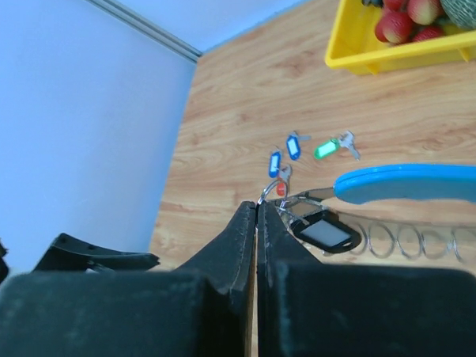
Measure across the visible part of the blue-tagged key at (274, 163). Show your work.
True span ≈ 5.5 cm
Opposite edges: (272, 177), (277, 148)
Span in pixels = √((277 - 272)² + (177 - 148)²) = 29 px
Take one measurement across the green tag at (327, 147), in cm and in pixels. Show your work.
True span ≈ 4.5 cm
Opposite edges: (314, 155), (338, 142)
Span in pixels = √((338 - 314)² + (155 - 142)²) = 27 px
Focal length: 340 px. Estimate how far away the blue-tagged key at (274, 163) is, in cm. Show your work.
Depth = focal length × true span / span in pixels = 340 × 5.5 / 29 = 64.5 cm
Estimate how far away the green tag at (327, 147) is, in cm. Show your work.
Depth = focal length × true span / span in pixels = 340 × 4.5 / 27 = 56.7 cm
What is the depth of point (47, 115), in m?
0.79
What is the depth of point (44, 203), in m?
0.77
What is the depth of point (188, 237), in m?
0.76
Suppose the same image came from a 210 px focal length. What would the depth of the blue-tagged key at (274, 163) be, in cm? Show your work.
Depth = focal length × true span / span in pixels = 210 × 5.5 / 29 = 39.8 cm
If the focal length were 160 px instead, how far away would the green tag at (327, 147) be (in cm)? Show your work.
Depth = focal length × true span / span in pixels = 160 × 4.5 / 27 = 26.7 cm
